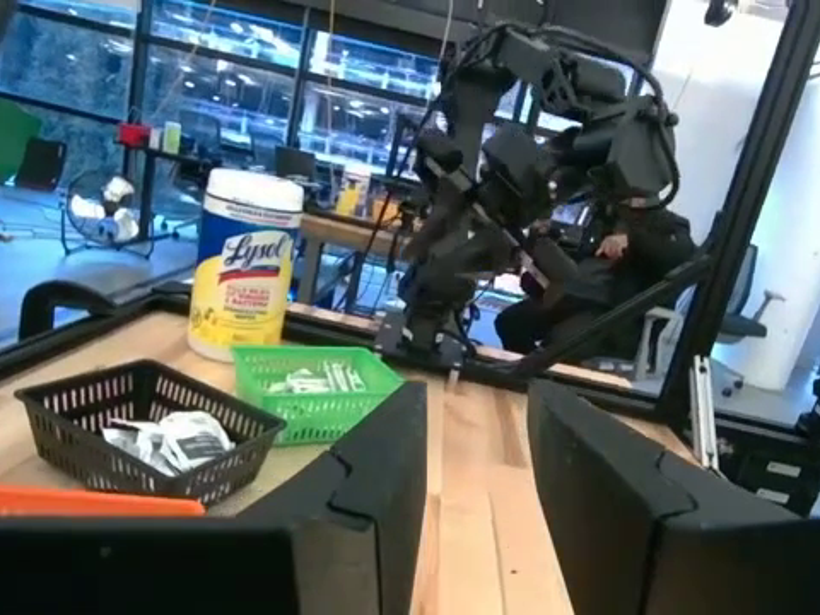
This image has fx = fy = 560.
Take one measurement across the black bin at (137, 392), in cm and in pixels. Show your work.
Actual span: about 16.8 cm
Opposite edges: (27, 412), (271, 445)
Span in pixels = sqrt((271 - 27)^2 + (445 - 412)^2) = 246 px
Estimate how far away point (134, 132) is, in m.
3.91
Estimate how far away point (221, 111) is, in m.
4.12
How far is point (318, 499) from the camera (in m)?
0.06
